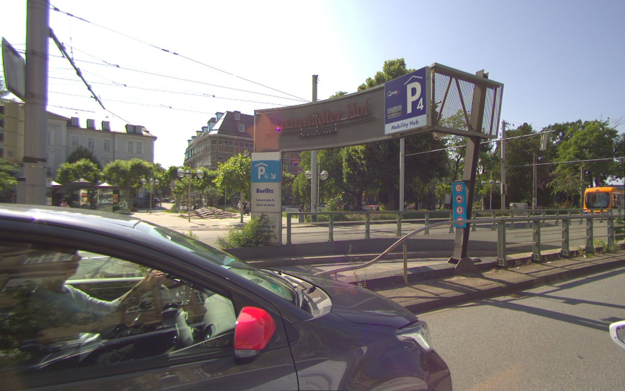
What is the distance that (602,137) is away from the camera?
53.0 m

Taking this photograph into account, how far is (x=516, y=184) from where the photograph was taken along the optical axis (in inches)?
1774

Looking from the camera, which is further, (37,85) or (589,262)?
(589,262)

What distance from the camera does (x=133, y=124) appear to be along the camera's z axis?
63.9 m

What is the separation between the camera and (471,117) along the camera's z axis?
264 inches

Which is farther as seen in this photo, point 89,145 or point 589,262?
point 89,145

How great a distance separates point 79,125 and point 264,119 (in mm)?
65306

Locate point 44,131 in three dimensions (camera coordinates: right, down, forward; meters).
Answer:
(-5.46, -1.28, 6.46)

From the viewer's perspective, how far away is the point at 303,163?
165 feet

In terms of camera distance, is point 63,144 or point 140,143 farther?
point 140,143

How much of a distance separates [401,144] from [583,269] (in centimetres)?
2018

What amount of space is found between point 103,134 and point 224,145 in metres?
23.0

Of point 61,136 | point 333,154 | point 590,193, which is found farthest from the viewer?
point 61,136

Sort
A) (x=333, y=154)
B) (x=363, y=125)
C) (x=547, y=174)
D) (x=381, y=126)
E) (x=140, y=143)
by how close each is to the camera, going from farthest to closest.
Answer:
(x=140, y=143), (x=547, y=174), (x=333, y=154), (x=363, y=125), (x=381, y=126)

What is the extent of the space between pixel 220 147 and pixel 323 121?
6805cm

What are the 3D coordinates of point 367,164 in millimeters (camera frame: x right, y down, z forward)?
(4898, -2958, 29823)

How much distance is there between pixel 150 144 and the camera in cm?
6520

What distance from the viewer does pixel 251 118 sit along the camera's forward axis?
367 inches

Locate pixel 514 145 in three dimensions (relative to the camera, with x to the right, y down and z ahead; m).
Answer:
(26.49, -6.73, 42.50)

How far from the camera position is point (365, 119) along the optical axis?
24.7 feet

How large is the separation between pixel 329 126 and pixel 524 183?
4627cm

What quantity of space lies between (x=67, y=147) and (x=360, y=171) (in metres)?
54.7

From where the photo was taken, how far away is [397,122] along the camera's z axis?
6554mm
